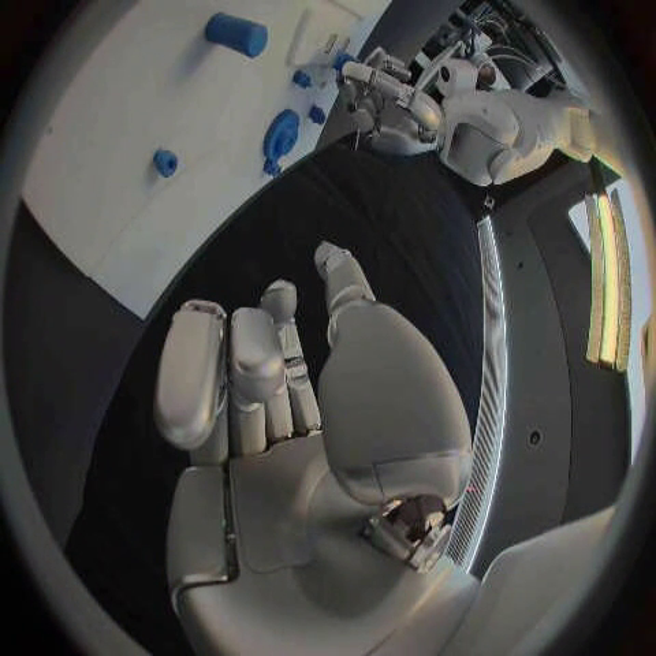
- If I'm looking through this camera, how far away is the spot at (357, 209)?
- approx. 844 millimetres
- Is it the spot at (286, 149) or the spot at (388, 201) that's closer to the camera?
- the spot at (286, 149)
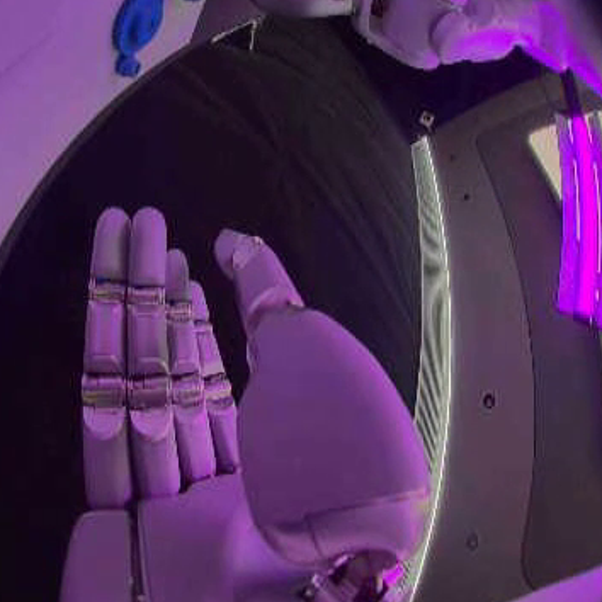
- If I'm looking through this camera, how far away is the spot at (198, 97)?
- approx. 635 millimetres
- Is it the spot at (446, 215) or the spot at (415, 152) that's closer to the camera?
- the spot at (446, 215)
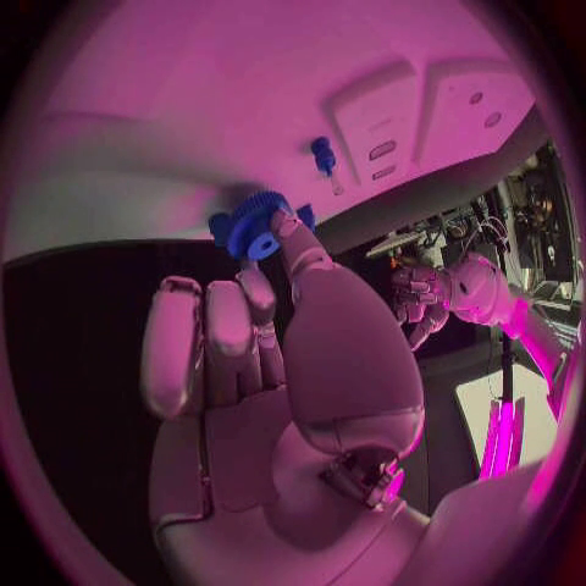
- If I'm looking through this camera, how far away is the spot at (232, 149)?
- approx. 78 millimetres
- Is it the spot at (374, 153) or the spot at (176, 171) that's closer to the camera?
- the spot at (176, 171)
